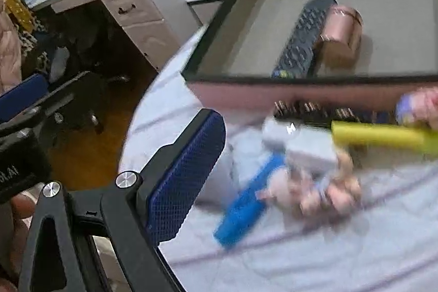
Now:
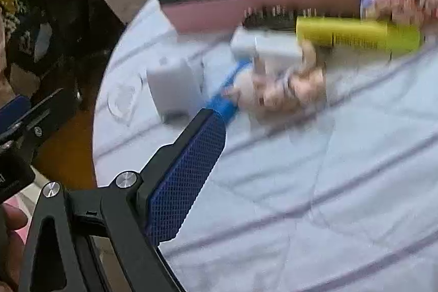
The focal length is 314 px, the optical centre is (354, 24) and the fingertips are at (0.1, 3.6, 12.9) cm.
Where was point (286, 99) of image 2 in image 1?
[322, 206]
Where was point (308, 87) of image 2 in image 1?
[345, 198]
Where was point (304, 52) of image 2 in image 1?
[340, 159]
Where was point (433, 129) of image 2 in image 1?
out of view
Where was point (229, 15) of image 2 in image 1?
[258, 101]
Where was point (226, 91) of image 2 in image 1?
[261, 195]
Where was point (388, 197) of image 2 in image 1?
out of view
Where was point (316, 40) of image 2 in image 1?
[351, 142]
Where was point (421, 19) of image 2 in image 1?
out of view
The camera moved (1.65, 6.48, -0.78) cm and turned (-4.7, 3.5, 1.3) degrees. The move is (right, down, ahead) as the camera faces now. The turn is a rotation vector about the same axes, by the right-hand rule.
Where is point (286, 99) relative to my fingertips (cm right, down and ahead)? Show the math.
Match in image 1: (322, 206)
Lens distortion: too large to triangulate
Estimated depth ≈ 22.6 cm
Right of the camera ≈ -5.1 cm
Down from the camera ≈ 5.6 cm
From the fingertips = (right, down, depth) - fingertips = (-5.1, 5.6, 22.6) - (0.1, 3.6, 12.9) = (-5.2, 2.0, 9.7) cm
Is that point where the fingertips would close? no
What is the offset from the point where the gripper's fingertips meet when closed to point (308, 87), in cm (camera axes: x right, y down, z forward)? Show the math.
Match in image 1: (345, 198)
Lens distortion: too large to triangulate
Estimated depth ≈ 22.1 cm
Right of the camera = (x - centre x) · depth / focal length = (308 - 354) · 22.1 / 314 = -3.2 cm
Down from the camera = (y - centre y) · depth / focal length = (87 - 24) · 22.1 / 314 = 4.4 cm
From the fingertips = (right, down, depth) - fingertips = (-3.2, 4.4, 22.1) - (0.1, 3.6, 12.9) = (-3.3, 0.8, 9.2) cm
Is that point where the fingertips would close? no
